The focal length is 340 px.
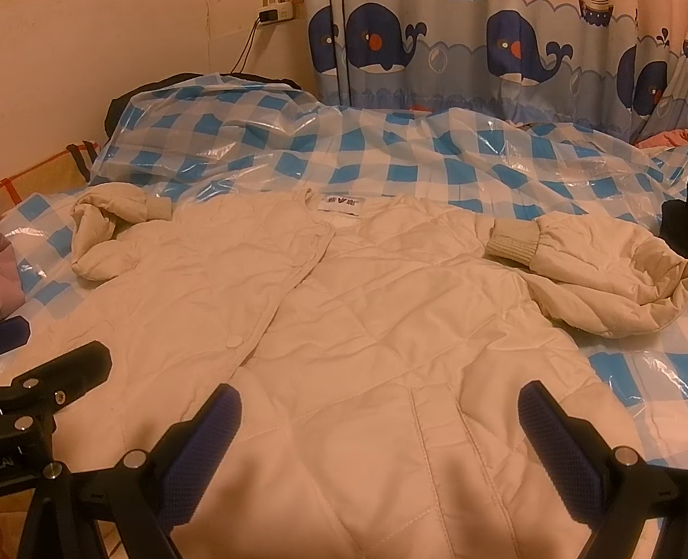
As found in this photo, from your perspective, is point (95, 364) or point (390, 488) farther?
point (390, 488)

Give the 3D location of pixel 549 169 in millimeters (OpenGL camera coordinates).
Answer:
(400, 224, -559)

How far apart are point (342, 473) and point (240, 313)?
176 millimetres

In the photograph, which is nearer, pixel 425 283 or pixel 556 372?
pixel 556 372

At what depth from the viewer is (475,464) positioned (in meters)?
0.15

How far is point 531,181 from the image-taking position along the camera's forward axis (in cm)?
52.9

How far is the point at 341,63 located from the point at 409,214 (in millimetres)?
695

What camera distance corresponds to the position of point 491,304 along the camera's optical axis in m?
0.27

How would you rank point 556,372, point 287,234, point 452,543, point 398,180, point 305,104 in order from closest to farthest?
point 452,543 → point 556,372 → point 287,234 → point 398,180 → point 305,104

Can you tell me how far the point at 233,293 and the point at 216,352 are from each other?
0.08 m

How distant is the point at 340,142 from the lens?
713mm

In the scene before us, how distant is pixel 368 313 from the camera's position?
0.953 feet

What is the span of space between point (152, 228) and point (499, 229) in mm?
496

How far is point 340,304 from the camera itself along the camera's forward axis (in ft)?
1.00

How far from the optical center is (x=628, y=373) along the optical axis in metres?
0.21

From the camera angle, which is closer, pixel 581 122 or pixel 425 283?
pixel 425 283

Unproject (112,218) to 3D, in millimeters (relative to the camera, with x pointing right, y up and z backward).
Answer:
(-387, 103, -463)

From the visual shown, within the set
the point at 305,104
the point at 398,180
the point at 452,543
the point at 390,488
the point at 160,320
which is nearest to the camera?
the point at 452,543

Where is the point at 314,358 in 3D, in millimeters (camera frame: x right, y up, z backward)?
(-22, -58, -247)

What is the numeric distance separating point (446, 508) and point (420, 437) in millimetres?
49

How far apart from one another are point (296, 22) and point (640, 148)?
1256 millimetres

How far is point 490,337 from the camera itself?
24.7 centimetres

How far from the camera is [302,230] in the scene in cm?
45.4
